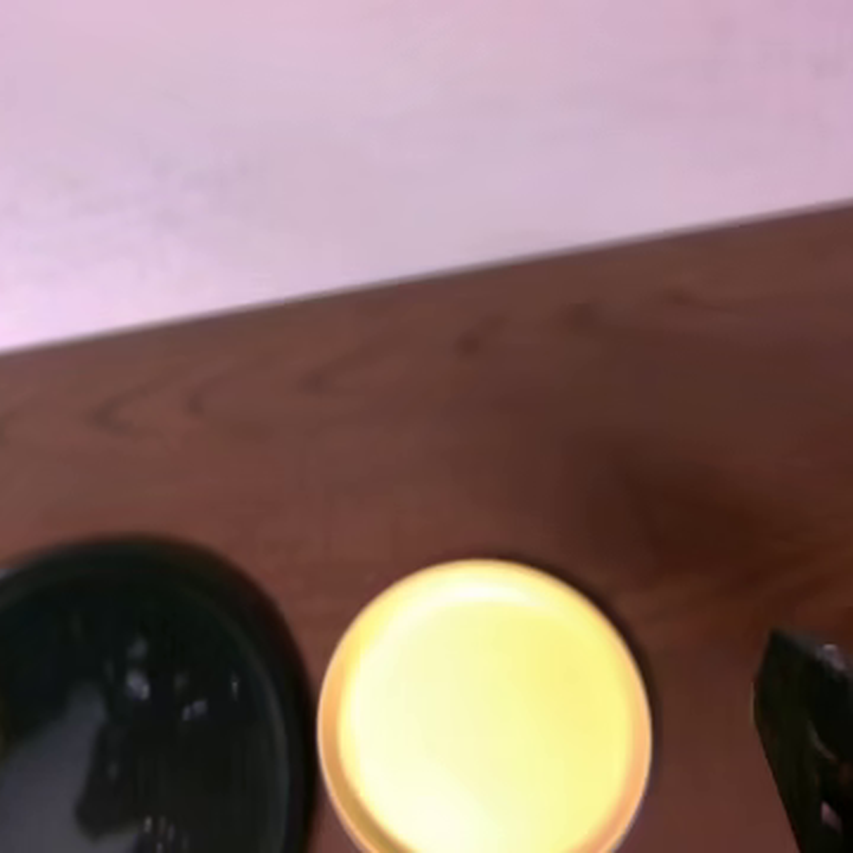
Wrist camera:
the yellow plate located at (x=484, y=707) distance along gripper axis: 273 mm.
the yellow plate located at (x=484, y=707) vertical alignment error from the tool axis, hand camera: 271 mm down.
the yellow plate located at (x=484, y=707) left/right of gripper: Right.
